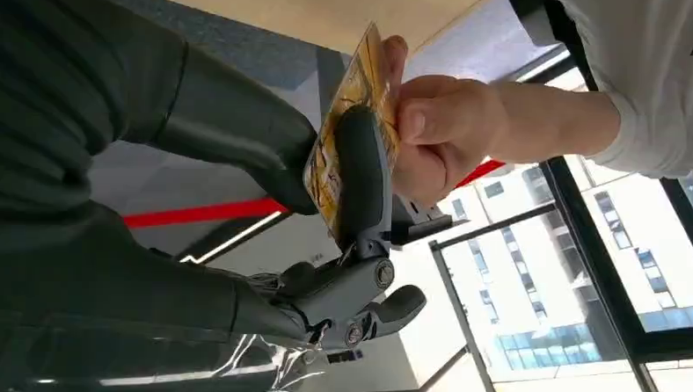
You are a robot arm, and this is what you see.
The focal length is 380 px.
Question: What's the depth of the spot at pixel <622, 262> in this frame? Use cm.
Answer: Around 301 cm

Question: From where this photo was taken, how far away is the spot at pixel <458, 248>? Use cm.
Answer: Around 405 cm

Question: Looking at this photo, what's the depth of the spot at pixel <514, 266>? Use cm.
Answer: Around 367 cm

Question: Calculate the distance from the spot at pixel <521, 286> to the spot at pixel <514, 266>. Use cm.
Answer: Around 20 cm

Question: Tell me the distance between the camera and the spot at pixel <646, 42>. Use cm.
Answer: Around 61 cm

